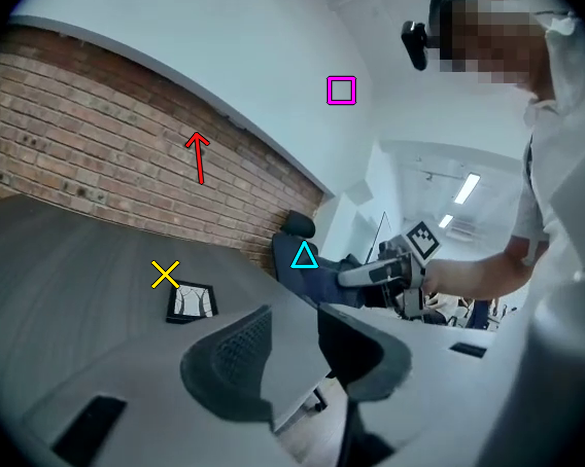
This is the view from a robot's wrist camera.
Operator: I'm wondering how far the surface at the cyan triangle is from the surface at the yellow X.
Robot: around 0.935 metres
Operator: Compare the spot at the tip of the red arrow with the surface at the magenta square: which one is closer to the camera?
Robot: the spot at the tip of the red arrow
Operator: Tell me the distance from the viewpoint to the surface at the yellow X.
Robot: around 0.361 metres
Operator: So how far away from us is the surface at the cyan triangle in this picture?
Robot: around 1.176 metres
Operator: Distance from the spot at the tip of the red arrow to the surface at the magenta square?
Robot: around 1.212 metres
